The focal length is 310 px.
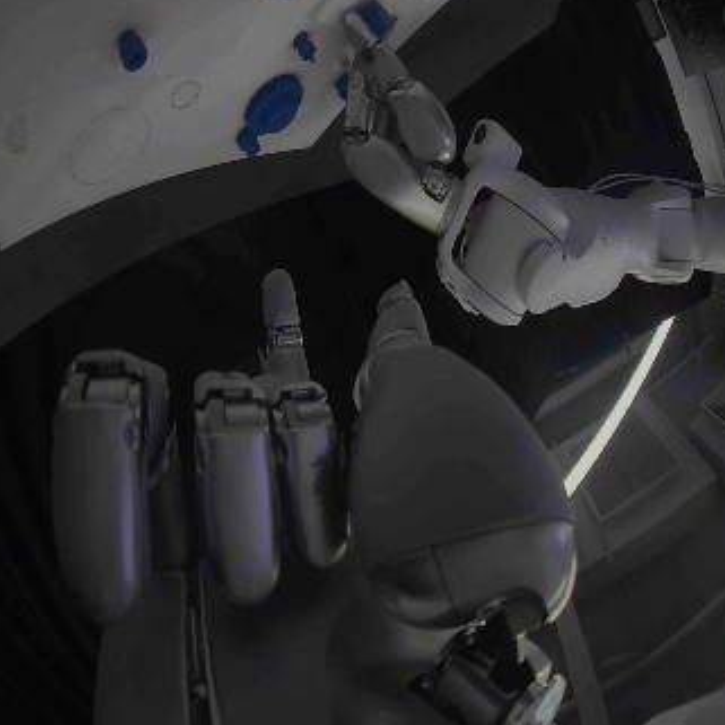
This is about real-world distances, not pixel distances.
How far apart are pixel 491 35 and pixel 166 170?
0.534 meters

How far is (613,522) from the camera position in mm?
1649

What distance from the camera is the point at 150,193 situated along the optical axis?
0.230m

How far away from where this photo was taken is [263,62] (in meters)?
0.188

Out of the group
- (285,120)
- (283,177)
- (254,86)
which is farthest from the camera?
(283,177)

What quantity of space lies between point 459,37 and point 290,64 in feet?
1.000

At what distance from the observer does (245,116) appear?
23.5cm

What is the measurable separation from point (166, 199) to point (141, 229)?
4.2cm

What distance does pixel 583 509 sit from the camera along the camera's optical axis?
1.728 m

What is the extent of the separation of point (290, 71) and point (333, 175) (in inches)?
15.97

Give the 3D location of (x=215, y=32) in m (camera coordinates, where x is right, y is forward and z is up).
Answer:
(-0.085, 0.122, 0.154)

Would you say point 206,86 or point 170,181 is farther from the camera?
point 170,181

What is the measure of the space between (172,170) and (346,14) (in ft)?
0.627

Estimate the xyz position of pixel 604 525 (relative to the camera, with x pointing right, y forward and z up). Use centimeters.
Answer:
(172.6, 166.3, -94.9)

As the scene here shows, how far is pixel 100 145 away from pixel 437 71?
503 mm

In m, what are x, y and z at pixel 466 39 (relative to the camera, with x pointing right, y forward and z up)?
(0.168, 0.354, 0.405)

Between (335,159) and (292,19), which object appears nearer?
(292,19)

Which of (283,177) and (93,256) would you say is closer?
(93,256)

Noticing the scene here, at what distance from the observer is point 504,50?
1.551 feet

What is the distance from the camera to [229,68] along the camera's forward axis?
17.1 centimetres

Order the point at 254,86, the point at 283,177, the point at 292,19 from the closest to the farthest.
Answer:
1. the point at 292,19
2. the point at 254,86
3. the point at 283,177

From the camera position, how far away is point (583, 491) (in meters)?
1.760

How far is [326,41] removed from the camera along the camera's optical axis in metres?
0.212
